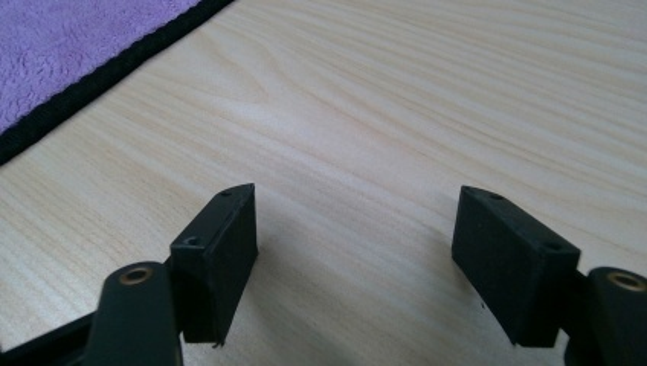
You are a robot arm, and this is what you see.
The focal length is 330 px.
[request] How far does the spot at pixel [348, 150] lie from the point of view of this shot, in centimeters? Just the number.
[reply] 12.8
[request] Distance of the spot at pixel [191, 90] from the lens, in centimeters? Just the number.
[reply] 14.4
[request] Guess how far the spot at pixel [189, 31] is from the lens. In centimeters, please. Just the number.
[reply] 16.5
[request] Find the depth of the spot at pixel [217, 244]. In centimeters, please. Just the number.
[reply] 6.4
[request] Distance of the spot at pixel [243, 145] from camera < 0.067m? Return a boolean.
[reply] False
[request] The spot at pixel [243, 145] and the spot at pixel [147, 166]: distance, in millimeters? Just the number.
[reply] 36
